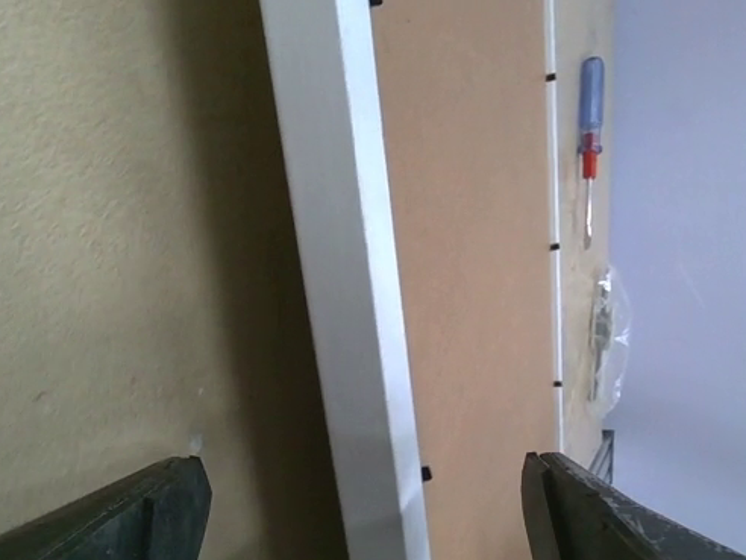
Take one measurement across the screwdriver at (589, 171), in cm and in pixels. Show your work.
Real size ≈ 16.8 cm
Opposite edges: (587, 248), (593, 56)
Apparent size = √((593 - 587)² + (248 - 56)²) = 192 px
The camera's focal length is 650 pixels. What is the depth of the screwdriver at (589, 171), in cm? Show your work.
Depth = focal length × real size / apparent size = 650 × 16.8 / 192 = 56.9 cm
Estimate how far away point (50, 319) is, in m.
0.118
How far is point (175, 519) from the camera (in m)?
0.127
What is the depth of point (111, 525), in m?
0.099
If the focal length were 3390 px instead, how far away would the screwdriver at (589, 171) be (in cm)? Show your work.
Depth = focal length × real size / apparent size = 3390 × 16.8 / 192 = 296.6 cm
